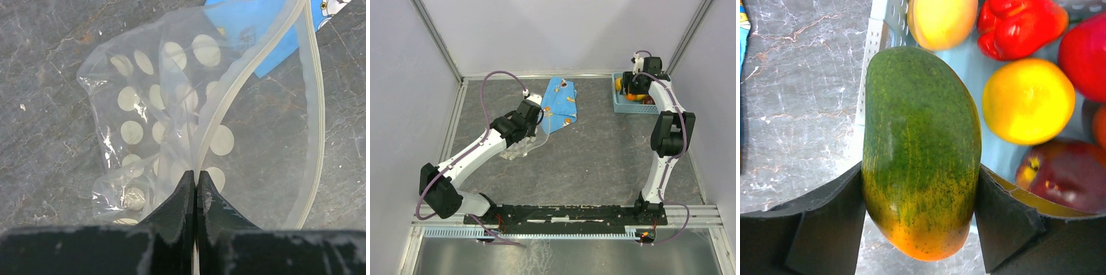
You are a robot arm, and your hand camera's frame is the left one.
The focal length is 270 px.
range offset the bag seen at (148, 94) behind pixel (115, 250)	29.8 cm.
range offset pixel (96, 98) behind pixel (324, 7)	6.6 cm.
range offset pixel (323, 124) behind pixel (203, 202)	18.6 cm.
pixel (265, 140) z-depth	30.0 cm.
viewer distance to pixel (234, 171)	31.1 cm.
